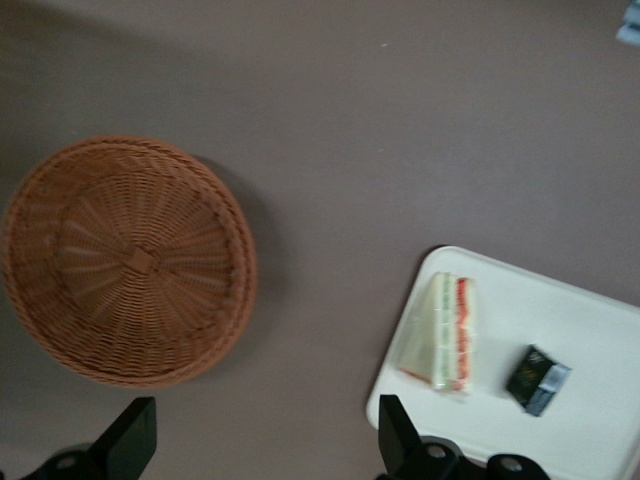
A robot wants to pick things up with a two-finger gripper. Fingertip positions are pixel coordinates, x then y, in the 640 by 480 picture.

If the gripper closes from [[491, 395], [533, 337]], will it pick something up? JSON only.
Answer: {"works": false, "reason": "misses"}

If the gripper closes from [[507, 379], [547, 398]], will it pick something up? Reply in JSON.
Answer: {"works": true}

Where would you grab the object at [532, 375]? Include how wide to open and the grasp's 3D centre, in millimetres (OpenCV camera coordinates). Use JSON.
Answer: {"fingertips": [[513, 407], [553, 349]], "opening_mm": 88, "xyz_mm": [262, 166, 479]}

